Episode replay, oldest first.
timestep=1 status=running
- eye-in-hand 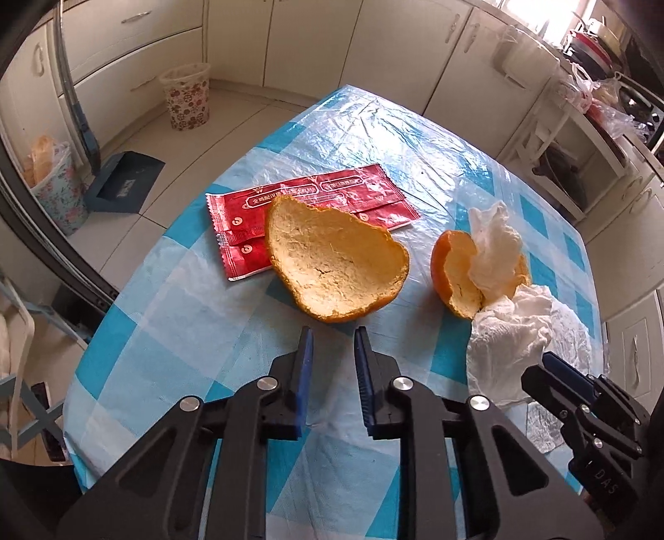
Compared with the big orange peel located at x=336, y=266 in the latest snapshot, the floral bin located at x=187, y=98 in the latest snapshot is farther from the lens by 563 millimeters.
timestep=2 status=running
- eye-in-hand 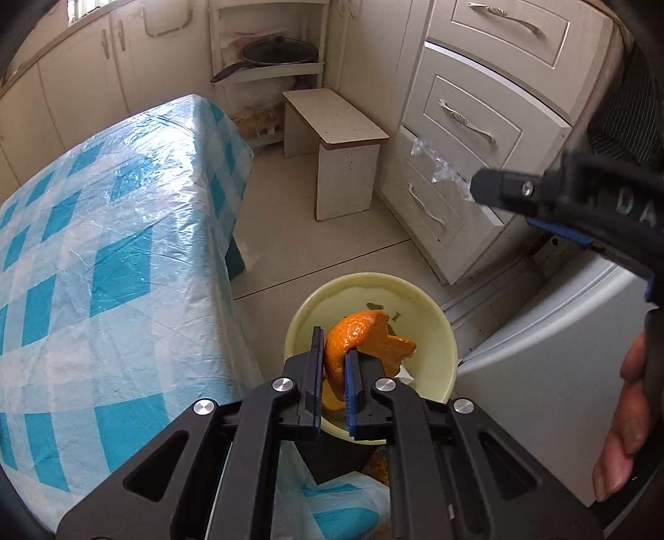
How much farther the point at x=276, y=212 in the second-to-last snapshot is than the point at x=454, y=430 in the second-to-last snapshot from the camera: 79 millimeters.
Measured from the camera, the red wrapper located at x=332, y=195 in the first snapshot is 190 millimeters away.
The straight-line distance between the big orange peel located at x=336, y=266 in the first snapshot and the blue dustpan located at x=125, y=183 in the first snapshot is 919 millimeters.
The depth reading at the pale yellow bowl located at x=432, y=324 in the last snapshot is 332 millimeters.
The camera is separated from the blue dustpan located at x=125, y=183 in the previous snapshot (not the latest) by 635 millimeters.
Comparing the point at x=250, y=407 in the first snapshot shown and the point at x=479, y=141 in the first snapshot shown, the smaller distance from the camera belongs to the point at x=250, y=407 in the first snapshot shown.
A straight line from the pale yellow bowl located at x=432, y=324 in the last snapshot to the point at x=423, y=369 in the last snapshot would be 78 millimeters long.
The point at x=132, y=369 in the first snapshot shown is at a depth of 101 millimeters.
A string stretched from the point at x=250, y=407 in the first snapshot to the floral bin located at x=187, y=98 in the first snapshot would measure 1088 millimeters.
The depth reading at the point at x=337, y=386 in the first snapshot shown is 127 millimeters.
